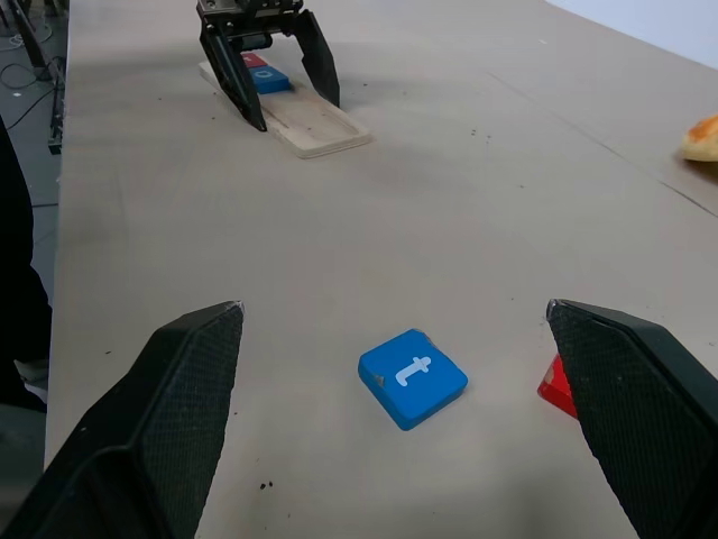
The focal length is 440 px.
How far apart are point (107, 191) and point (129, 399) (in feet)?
0.739

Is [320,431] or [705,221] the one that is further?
[705,221]

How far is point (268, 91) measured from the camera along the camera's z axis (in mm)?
361

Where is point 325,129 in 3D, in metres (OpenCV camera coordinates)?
(-0.020, -0.101, 0.320)

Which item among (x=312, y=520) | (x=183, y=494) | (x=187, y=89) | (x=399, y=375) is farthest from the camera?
(x=187, y=89)

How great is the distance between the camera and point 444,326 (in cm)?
19.2

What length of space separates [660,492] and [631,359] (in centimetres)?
2.0

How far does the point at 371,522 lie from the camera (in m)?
0.131

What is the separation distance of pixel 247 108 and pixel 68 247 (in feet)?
0.507

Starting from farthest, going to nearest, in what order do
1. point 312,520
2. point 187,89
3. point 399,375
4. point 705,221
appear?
1. point 187,89
2. point 705,221
3. point 399,375
4. point 312,520

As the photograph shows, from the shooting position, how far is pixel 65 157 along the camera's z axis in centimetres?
27.2

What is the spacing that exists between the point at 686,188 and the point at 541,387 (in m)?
0.240

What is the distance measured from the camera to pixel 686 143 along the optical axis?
347 millimetres

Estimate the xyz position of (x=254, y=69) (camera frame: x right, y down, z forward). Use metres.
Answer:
(-0.085, -0.172, 0.378)

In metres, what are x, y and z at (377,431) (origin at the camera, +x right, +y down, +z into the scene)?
(0.009, 0.057, 0.155)

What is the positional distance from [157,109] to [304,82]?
126mm

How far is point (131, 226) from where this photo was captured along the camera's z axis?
0.748 feet

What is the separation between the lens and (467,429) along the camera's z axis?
0.515 ft

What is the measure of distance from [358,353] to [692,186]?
291 millimetres

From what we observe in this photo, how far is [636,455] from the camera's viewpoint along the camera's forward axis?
2.81 inches

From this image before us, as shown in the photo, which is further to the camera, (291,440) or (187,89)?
(187,89)

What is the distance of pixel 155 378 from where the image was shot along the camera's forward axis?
0.213 feet

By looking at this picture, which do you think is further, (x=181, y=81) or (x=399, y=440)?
(x=181, y=81)
